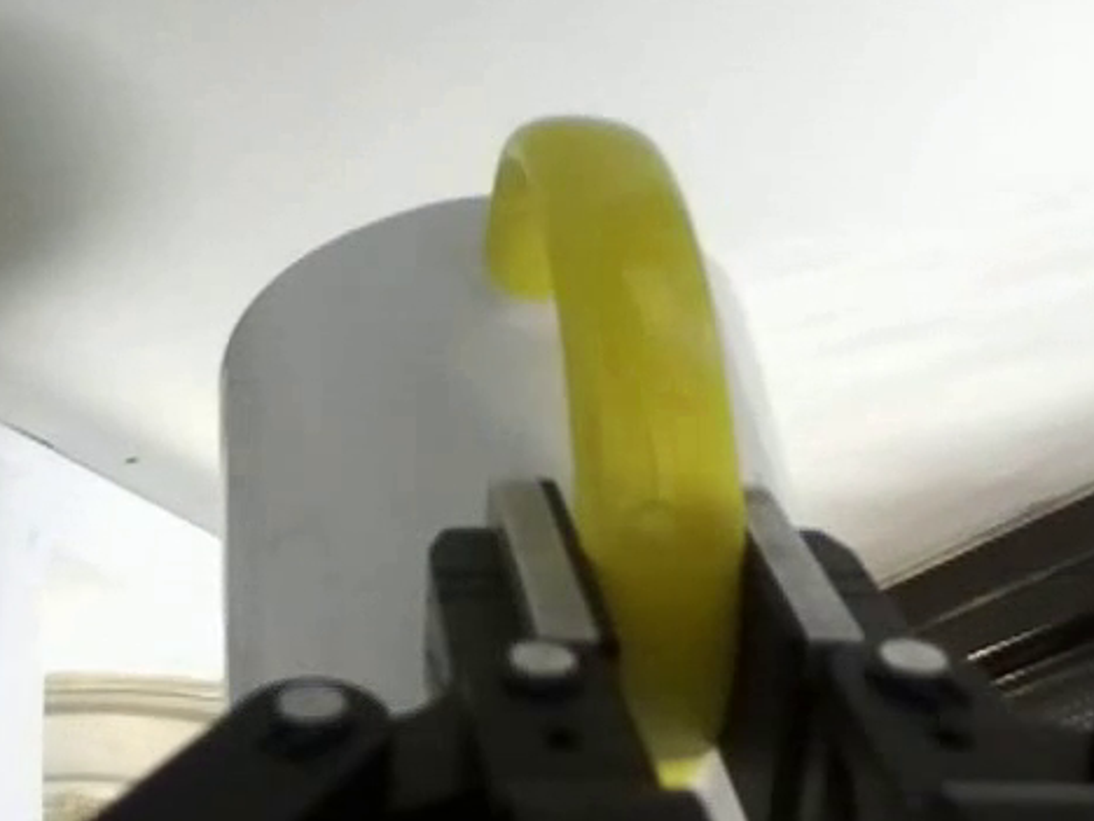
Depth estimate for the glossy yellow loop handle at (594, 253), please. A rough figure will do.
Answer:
17 centimeters.
